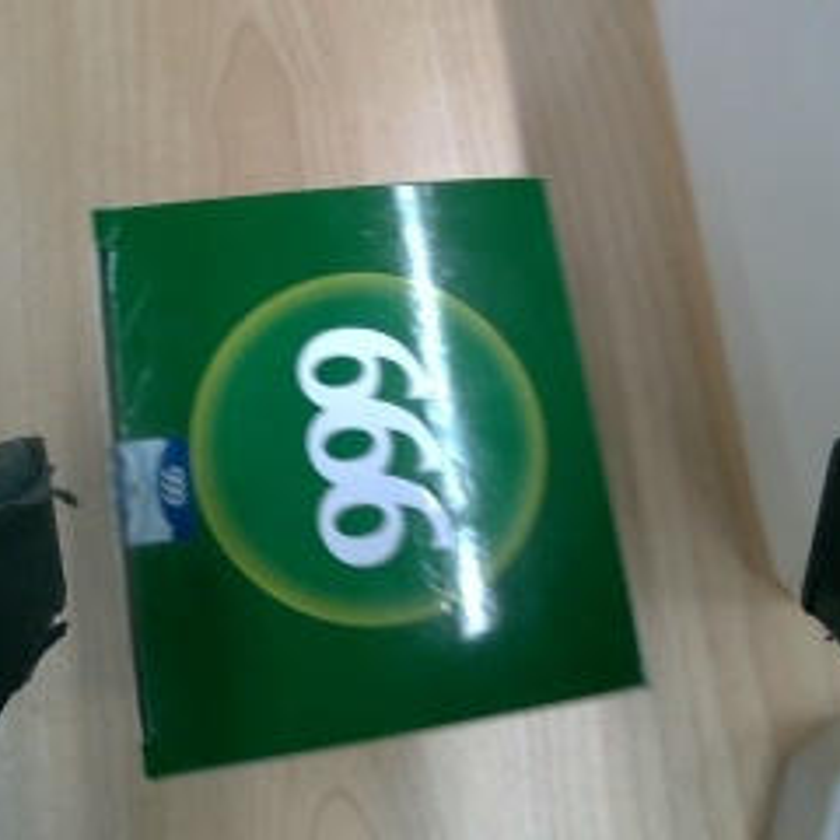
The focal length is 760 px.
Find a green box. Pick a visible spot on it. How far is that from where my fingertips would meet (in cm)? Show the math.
Where the fingertips would meet: pixel (429, 463), depth ≈ 11.2 cm
Green box: pixel (379, 593), depth ≈ 11.1 cm
Ahead = object depth - fingertip depth = 11.1 - 11.2 = -0.1 cm
Right of the fingertips ≈ -0.7 cm
Down from the fingertips ≈ 1.9 cm
Total distance = sqrt(ahead^2 + right^2 + down^2) = sqrt((-0.1)^2 + (-0.7)^2 + 1.9^2) = 2.0 cm
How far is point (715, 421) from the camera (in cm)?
20.6
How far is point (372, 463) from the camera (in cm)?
11.5
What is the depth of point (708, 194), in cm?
20.6
